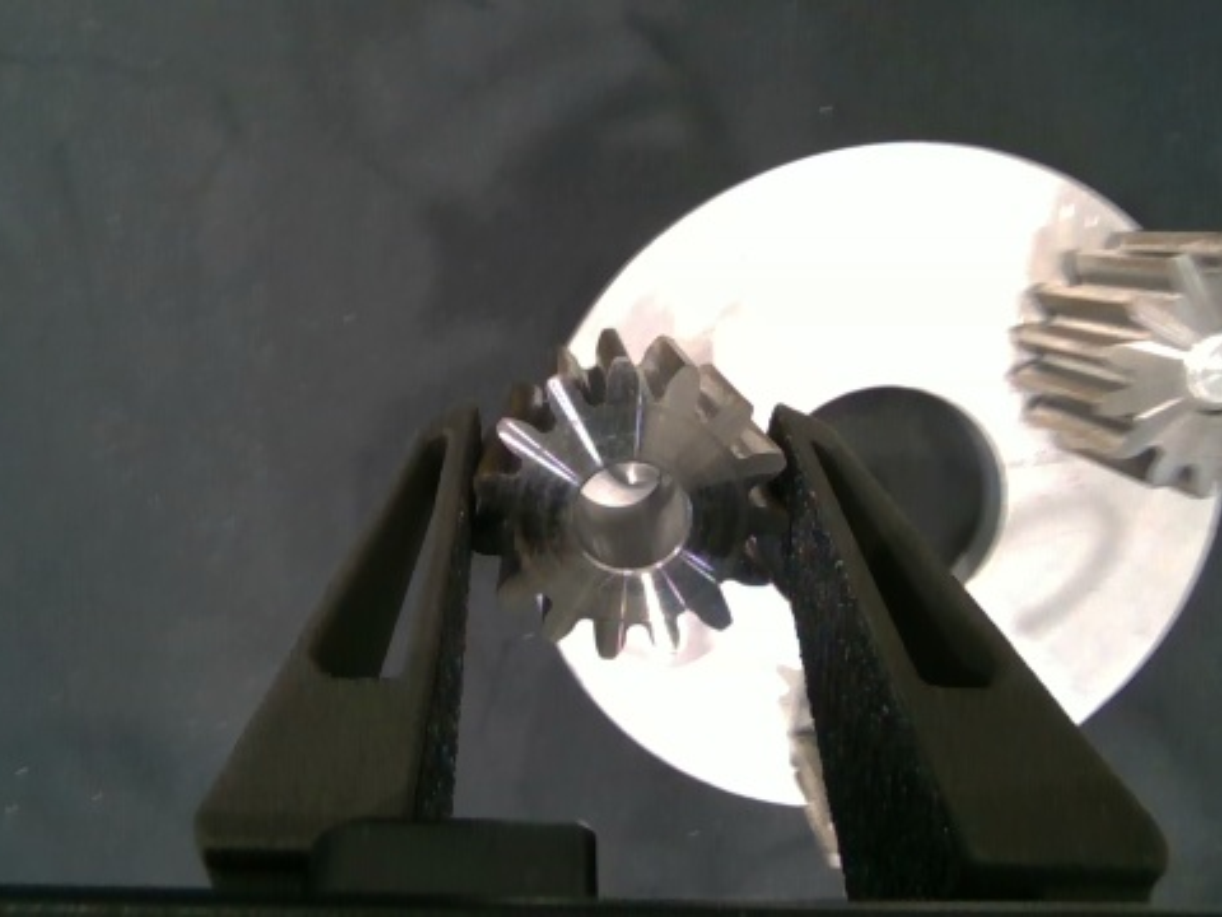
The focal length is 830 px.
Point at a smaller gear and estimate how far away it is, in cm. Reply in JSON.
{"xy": [1190, 357], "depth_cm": 13.3}
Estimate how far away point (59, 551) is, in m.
0.175
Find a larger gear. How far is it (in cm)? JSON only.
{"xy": [622, 510], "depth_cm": 11.1}
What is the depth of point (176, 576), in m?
0.177
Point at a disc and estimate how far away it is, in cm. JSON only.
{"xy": [838, 281], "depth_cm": 15.5}
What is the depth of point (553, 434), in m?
0.109
